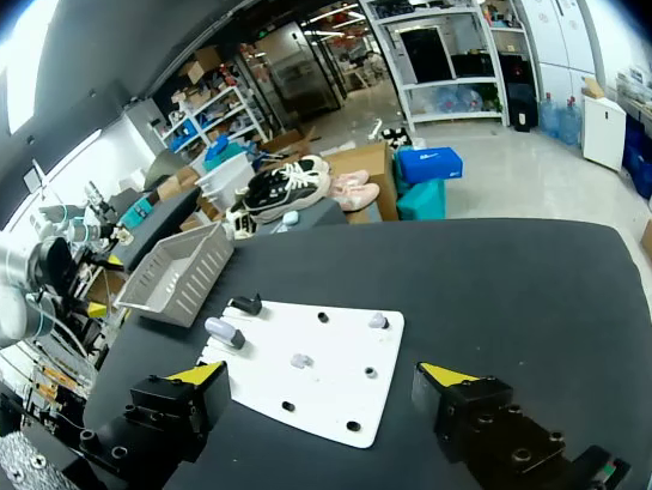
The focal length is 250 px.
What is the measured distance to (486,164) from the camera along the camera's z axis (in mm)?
1722

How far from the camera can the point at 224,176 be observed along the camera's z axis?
1.740 metres

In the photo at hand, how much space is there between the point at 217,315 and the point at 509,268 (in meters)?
0.477

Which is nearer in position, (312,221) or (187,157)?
(312,221)

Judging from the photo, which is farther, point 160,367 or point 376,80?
point 376,80

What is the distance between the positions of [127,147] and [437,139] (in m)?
5.408

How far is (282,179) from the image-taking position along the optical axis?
0.830 m

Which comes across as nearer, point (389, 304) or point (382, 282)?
point (389, 304)

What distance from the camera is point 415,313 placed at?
27.9 cm

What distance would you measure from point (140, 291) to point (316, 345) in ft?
2.034

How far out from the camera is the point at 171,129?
3895mm

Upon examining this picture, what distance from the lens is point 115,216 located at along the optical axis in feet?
5.300

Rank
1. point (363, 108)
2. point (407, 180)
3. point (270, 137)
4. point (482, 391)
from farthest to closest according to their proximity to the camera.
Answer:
point (363, 108)
point (270, 137)
point (407, 180)
point (482, 391)

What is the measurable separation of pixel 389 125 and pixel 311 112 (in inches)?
96.52

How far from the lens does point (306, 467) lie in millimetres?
185

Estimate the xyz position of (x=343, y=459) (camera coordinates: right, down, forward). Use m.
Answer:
(0.019, 0.210, 0.182)

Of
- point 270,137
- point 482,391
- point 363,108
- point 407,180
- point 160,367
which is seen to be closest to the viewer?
point 482,391

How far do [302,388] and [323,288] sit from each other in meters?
0.154

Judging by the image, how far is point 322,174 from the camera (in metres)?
0.820

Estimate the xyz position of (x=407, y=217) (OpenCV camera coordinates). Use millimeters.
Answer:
(400, -142, 1200)

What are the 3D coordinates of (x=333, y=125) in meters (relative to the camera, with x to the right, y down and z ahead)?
(0.127, -2.068, 4.002)

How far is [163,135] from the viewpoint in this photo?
13.453 ft

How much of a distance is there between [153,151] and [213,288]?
5.366 meters
